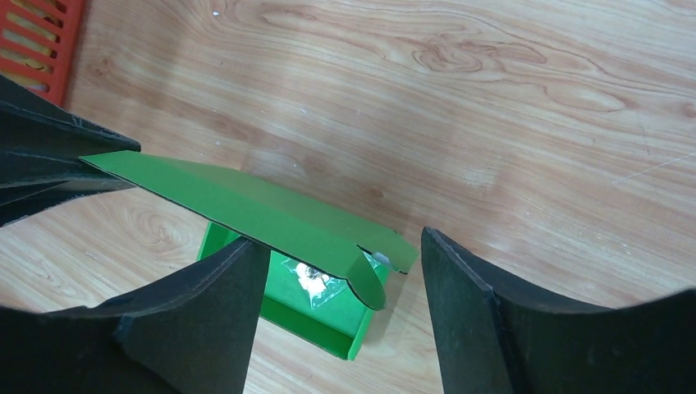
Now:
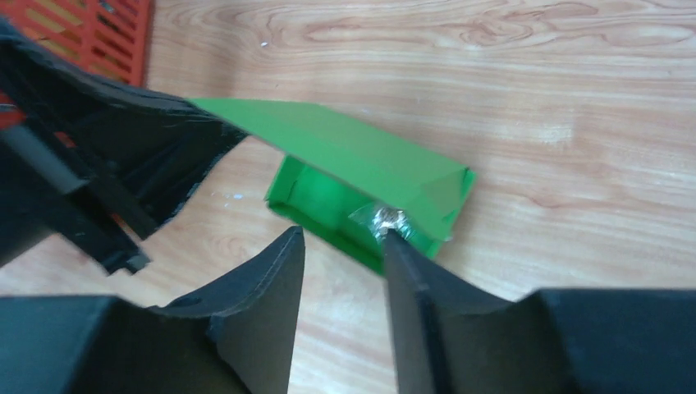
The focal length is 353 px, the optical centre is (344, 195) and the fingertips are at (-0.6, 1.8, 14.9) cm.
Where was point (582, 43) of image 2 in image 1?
[524, 91]
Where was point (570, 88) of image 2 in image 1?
[503, 134]
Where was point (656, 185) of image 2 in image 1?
[553, 247]
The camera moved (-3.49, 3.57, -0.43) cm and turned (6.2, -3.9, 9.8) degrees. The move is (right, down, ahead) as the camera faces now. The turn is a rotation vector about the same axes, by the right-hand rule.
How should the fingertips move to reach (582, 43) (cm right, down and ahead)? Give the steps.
In image 1: (524, 91)
Lens distortion: small
Corrected for the turn = (524, 91) rotated by (-6.2, 3.9, -9.8) degrees = (532, 97)
Parallax in y = 97 − 43 = 54 px
Pixels from centre = 97 − 195 = -98 px
Depth = (focal length × move down − pixels from centre × move ahead) / parallax = (353 × 3.57 − (-98) × (-0.43)) / 54 = (1260.21 − 42.14) / 54 = 1218.07 / 54 = 22.6 cm
Right of the camera ≈ 15.4 cm
Down from the camera ≈ -9.8 cm
From the fingertips = (right, down, depth) − fingertips = (15.4, -9.8, 22.6) − (-0.6, 1.8, 14.9) = (16.0, -11.6, 7.7) cm
Would the fingertips close on that exact spot? no
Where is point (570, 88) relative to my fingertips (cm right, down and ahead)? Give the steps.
In image 1: (503, 134)
Lens distortion: small
Corrected for the turn = (503, 134) rotated by (-6.2, 3.9, -9.8) degrees = (520, 143)
Parallax in y = 143 − 88 = 55 px
Pixels from centre = 143 − 195 = -52 px
Depth = (focal length × move down − pixels from centre × move ahead) / parallax = (353 × 3.57 − (-52) × (-0.43)) / 55 = (1260.21 − 22.36) / 55 = 1237.85 / 55 = 22.5 cm
Right of the camera ≈ 14.6 cm
Down from the camera ≈ -6.9 cm
From the fingertips = (right, down, depth) − fingertips = (14.6, -6.9, 22.5) − (-0.6, 1.8, 14.9) = (15.2, -8.7, 7.6) cm
Would the fingertips close on that exact spot? no
